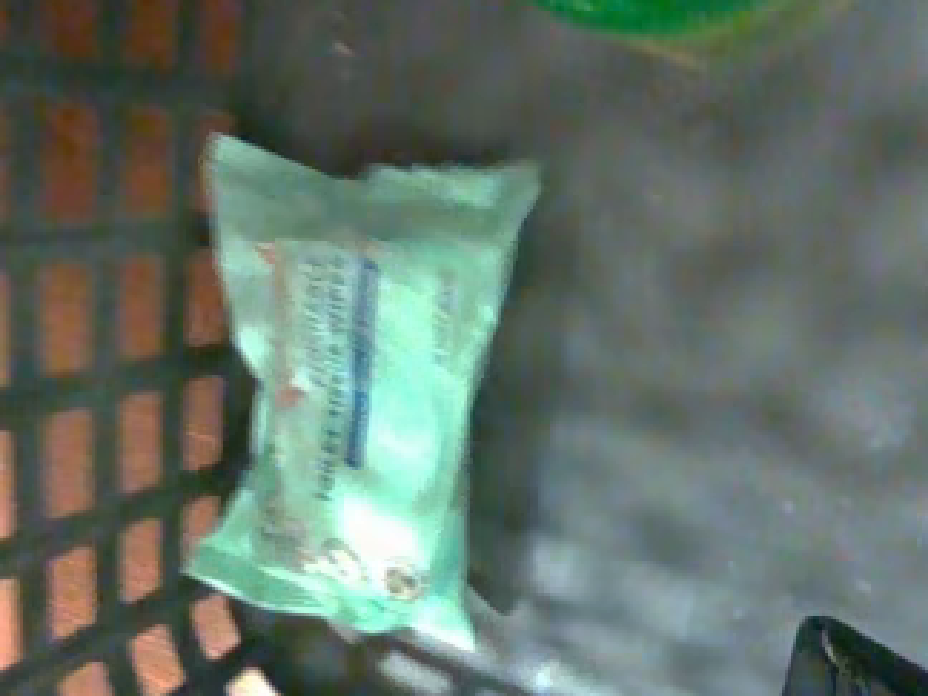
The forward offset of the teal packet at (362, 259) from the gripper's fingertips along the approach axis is 13.0 cm.
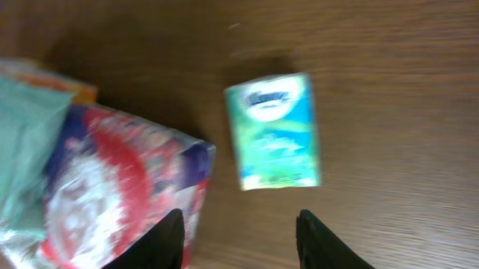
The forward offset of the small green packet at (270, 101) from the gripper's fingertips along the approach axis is 8.3 cm.
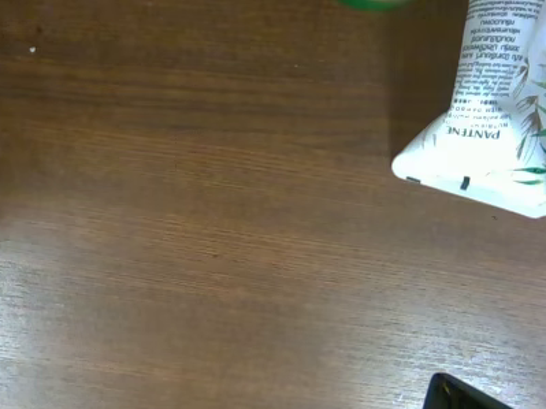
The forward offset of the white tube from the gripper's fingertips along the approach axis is 13.1 cm.
